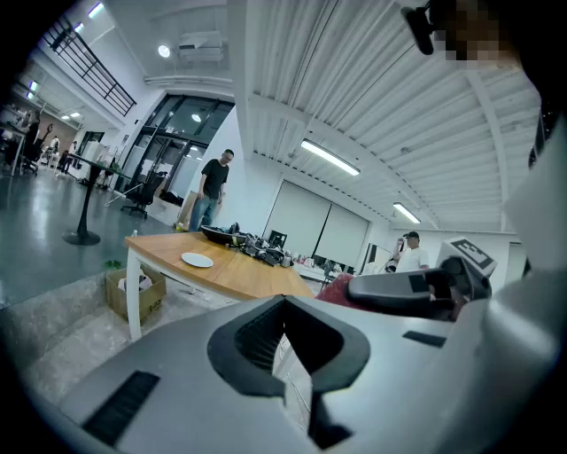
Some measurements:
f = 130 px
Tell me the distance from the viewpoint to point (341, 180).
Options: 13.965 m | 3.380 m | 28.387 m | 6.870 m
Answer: 3.380 m
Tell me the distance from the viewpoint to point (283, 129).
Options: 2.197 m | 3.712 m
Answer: 2.197 m
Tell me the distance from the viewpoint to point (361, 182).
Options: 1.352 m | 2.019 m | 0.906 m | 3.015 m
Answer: 3.015 m
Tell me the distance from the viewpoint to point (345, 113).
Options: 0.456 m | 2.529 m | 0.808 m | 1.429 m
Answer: 1.429 m
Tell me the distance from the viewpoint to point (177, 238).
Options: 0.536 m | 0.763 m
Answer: 0.763 m
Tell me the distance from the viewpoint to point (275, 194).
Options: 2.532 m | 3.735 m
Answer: 3.735 m
